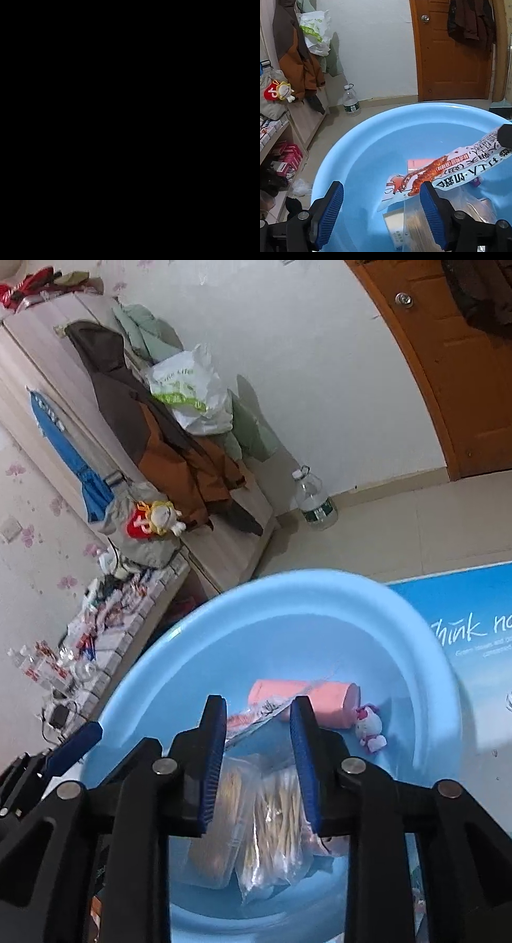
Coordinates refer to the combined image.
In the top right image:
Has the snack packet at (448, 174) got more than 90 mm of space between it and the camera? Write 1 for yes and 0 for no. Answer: 1
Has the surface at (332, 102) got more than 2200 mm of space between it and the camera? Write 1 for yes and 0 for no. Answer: 0
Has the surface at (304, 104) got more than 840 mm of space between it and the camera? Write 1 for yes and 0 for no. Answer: 1
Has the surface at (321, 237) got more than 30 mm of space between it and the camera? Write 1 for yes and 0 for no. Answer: 1
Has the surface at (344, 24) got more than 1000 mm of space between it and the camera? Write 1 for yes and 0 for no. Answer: 1
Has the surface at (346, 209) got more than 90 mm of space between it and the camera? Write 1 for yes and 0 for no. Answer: 1
